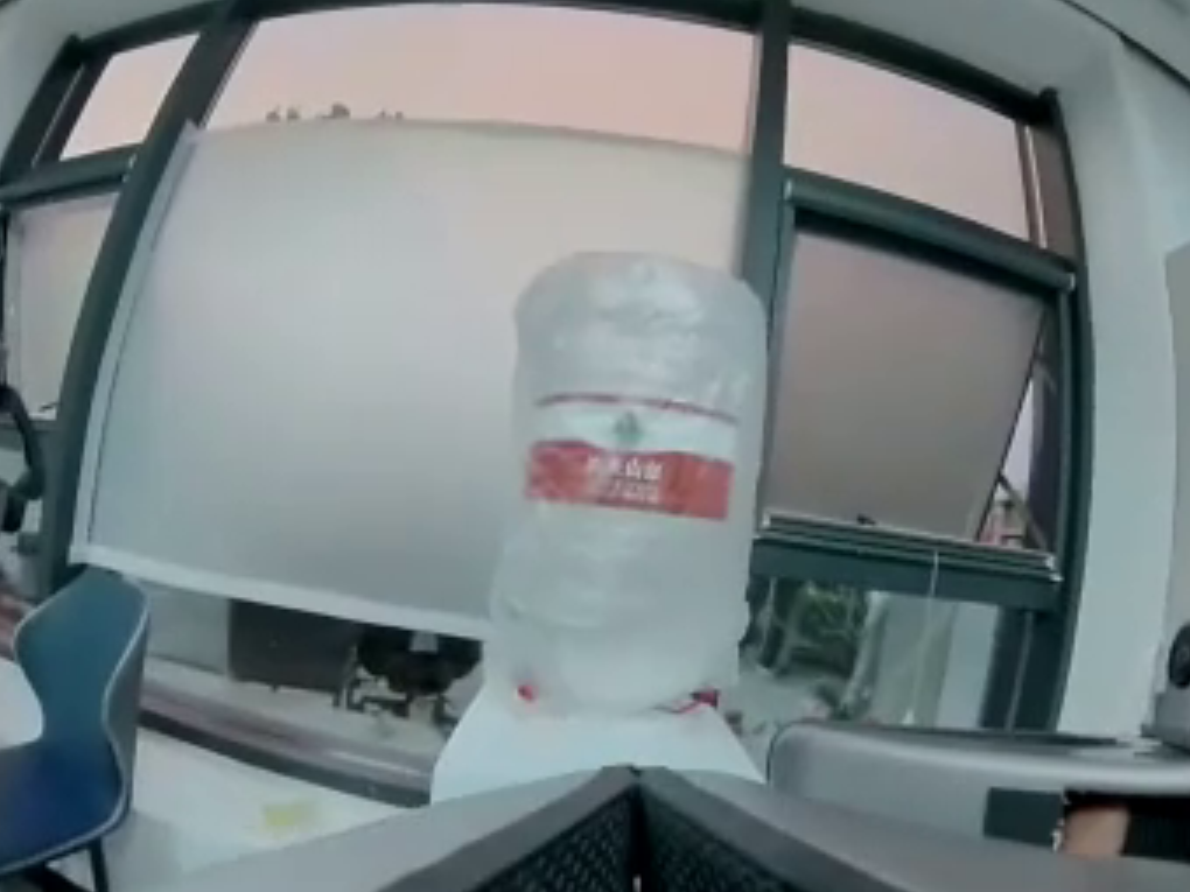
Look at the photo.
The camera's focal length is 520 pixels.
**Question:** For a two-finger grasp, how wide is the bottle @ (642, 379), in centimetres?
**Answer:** ~21 centimetres.

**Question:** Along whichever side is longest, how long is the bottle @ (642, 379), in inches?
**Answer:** ~17 inches.

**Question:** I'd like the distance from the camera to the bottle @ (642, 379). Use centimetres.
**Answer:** ~45 centimetres.

